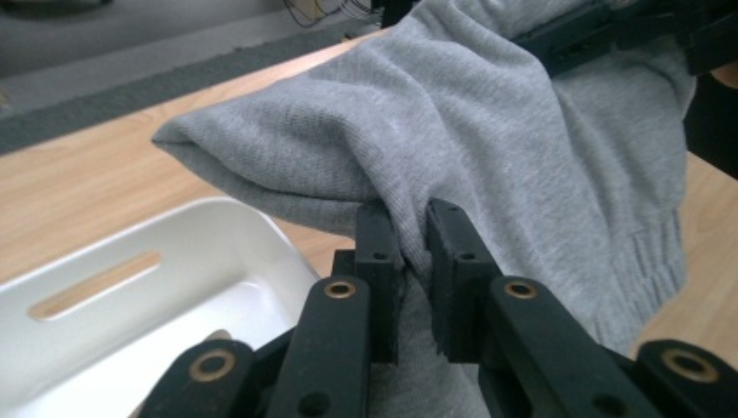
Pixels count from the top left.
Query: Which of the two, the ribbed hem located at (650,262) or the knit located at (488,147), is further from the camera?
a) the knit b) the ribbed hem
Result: b)
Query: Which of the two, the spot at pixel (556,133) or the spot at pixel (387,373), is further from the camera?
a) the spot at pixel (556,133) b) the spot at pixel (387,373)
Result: a)
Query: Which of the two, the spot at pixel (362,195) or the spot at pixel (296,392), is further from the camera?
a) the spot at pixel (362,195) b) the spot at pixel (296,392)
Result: a)
